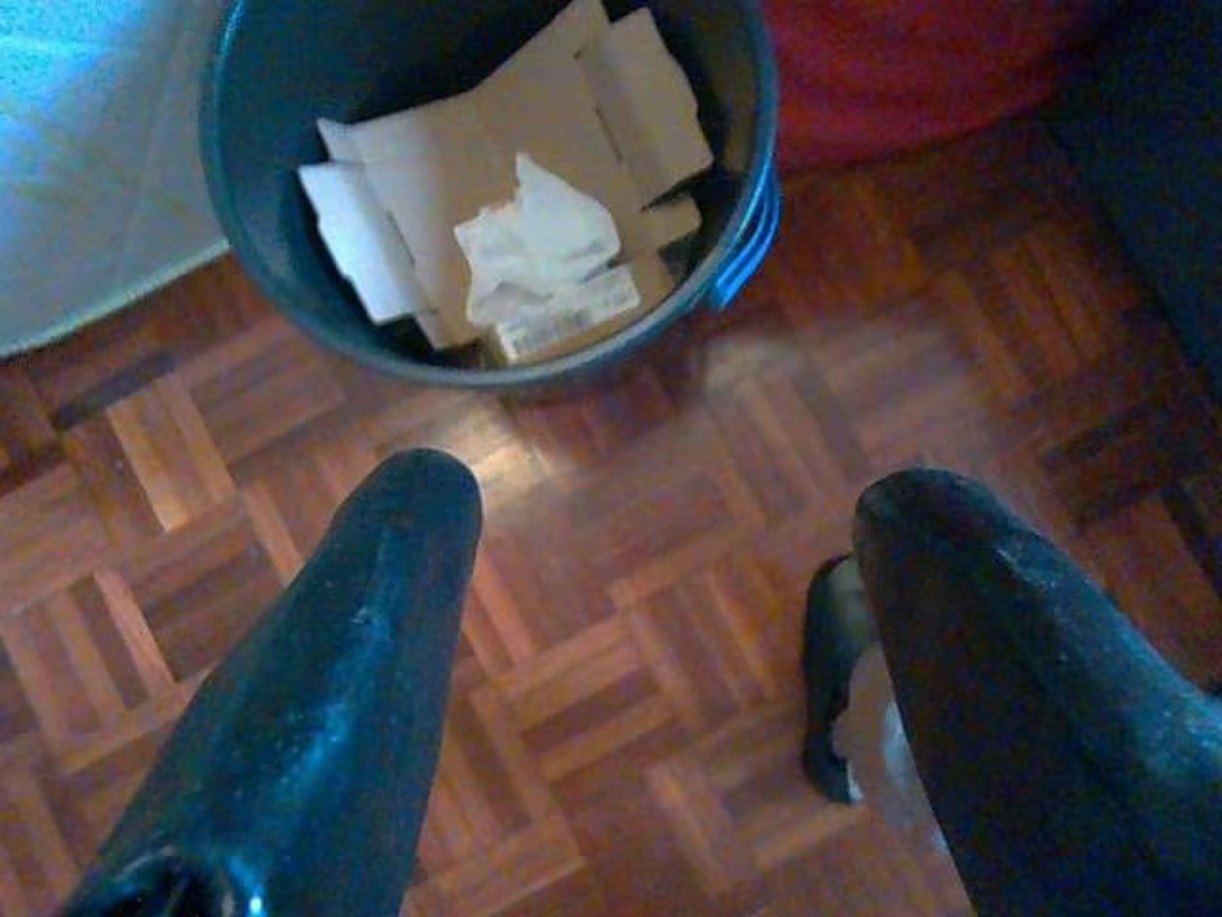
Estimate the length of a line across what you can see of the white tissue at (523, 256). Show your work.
Actual span ≈ 10.7 cm
Edges: (470, 320), (578, 191)
Apparent span = √((578 - 470)² + (320 - 191)²) = 168 px
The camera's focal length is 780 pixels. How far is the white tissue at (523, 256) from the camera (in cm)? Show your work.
Depth = focal length × actual span / apparent span = 780 × 10.7 / 168 = 49.7 cm
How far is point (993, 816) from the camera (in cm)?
7.2
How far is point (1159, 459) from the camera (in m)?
0.616
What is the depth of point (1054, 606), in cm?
6.7
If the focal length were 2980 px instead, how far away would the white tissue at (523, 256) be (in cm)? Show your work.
Depth = focal length × actual span / apparent span = 2980 × 10.7 / 168 = 189.8 cm
